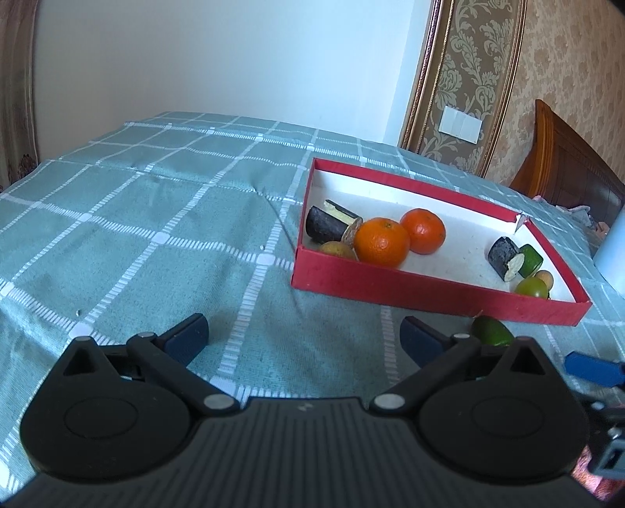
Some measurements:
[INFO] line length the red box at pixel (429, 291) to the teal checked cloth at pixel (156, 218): 22 cm.
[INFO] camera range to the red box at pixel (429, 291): 18 cm.
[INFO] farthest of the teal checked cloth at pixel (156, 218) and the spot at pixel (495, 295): The teal checked cloth at pixel (156, 218).
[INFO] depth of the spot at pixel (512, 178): 99 cm.
